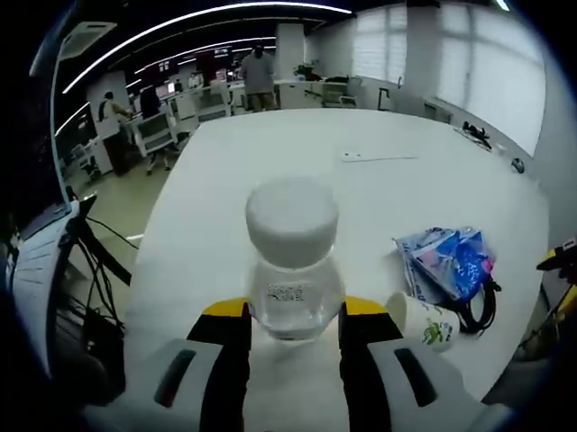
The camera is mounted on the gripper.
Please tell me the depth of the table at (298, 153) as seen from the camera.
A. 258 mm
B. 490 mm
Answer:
B
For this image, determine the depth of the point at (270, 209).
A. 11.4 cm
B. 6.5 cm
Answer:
B
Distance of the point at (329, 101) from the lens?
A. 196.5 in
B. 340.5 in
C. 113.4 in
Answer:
C
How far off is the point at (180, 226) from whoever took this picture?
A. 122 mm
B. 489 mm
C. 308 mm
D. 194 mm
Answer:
C
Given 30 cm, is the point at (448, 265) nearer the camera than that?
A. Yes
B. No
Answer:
A
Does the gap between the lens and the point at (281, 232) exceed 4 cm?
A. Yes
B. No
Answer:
A
